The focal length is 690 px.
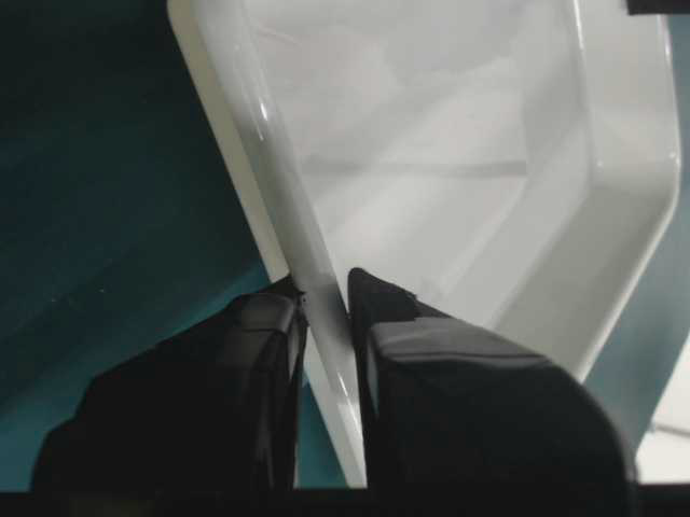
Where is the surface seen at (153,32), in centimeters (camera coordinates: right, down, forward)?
(-4.5, -5.6, 17.3)

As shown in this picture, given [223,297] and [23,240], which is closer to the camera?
[23,240]

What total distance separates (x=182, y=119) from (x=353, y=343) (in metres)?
0.077

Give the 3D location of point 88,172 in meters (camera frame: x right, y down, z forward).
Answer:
(-0.057, -0.019, 0.162)

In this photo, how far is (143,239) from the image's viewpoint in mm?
174

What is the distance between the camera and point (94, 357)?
0.543 feet

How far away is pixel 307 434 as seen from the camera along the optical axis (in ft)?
0.734

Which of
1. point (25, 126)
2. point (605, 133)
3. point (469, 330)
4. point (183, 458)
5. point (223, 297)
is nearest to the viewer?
point (183, 458)

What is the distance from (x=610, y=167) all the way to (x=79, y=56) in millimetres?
302

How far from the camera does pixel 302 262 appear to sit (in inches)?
5.75

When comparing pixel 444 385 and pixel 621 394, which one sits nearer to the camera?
pixel 444 385

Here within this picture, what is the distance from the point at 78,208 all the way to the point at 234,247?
49 millimetres

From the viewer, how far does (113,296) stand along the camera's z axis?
0.168 meters

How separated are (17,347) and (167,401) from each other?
8.1 cm

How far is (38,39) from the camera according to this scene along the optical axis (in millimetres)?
151

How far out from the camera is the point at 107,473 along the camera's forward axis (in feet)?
0.228

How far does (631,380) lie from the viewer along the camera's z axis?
0.481 metres

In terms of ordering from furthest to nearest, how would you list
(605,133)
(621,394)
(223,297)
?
1. (621,394)
2. (605,133)
3. (223,297)

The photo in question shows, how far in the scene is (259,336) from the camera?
11.2 centimetres

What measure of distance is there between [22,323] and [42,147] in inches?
1.57

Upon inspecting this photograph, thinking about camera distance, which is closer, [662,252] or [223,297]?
[223,297]

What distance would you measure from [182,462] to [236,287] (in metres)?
0.125

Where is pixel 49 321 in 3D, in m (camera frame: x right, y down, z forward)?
(-0.065, 0.015, 0.157)
